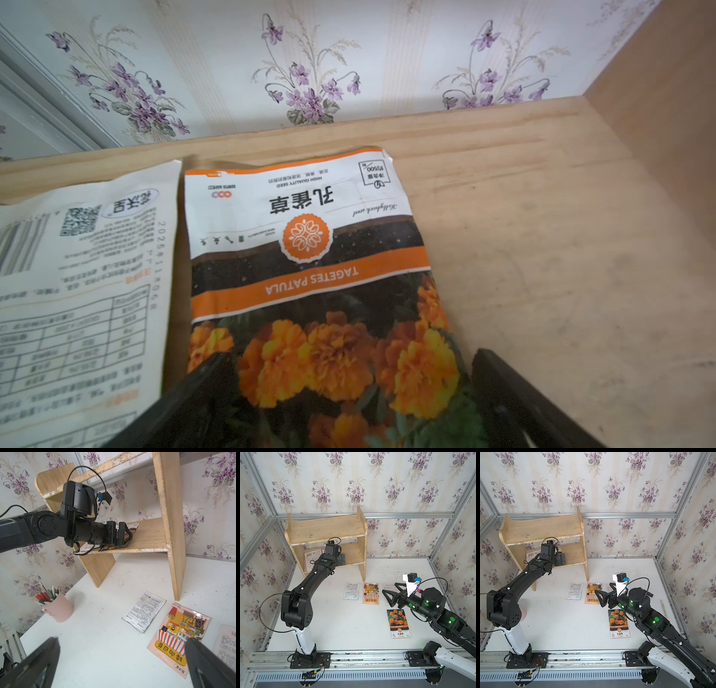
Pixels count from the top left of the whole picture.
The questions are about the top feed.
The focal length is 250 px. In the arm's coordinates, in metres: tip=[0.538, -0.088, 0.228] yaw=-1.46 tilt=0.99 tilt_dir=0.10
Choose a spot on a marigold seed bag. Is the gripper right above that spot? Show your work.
Marigold seed bag: at (310, 239)
Going straight down, the gripper lands at: (353, 362)
Gap right in the image ≈ -0.019 m
Gap up in the image ≈ 0.046 m
Image right, in the arm's axes = (cos(yaw), sin(yaw)) = (cos(-1.46), sin(-1.46)) = (0.111, -0.994)
Image up, in the arm's axes = (-sin(yaw), cos(yaw)) = (0.994, 0.111)
Move = gap right × image right + gap up × image up = -0.019 × (0.111, -0.994) + 0.046 × (0.994, 0.111) = (0.044, 0.024) m
Goal = tip + move = (0.538, -0.088) + (0.044, 0.024) = (0.582, -0.064) m
Distance to move = √(0.044² + 0.024²) = 0.050 m
Lined up (within 0.02 m)? 0.050 ≥ 0.02, so no
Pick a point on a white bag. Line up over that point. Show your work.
White bag: at (89, 271)
Going straight down, the gripper lands at: (353, 362)
Gap right in the image ≈ -0.116 m
Gap up in the image ≈ 0.034 m
Image right, in the arm's axes = (cos(yaw), sin(yaw)) = (cos(-1.46), sin(-1.46)) = (0.111, -0.994)
Image up, in the arm's axes = (-sin(yaw), cos(yaw)) = (0.994, 0.111)
Move = gap right × image right + gap up × image up = -0.116 × (0.111, -0.994) + 0.034 × (0.994, 0.111) = (0.021, 0.119) m
Goal = tip + move = (0.538, -0.088) + (0.021, 0.119) = (0.559, 0.031) m
Distance to move = √(0.021² + 0.119²) = 0.121 m
Lined up to begin with (within 0.02 m)? 0.121 ≥ 0.02, so no
